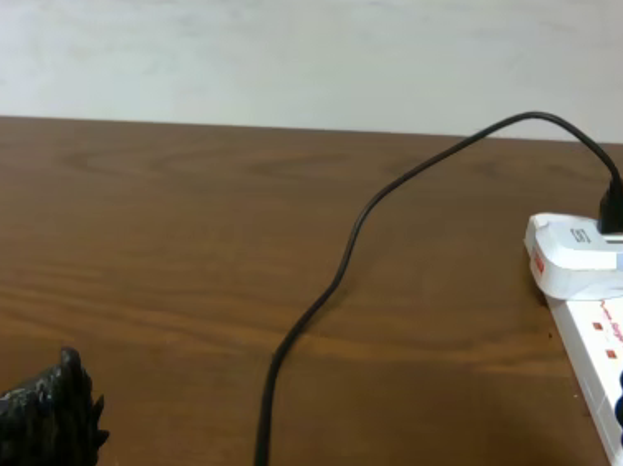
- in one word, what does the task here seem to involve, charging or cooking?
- charging
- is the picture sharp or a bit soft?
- a bit soft and grainy
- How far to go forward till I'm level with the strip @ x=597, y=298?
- 0.21 meters
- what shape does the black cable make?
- a loose s-like curve
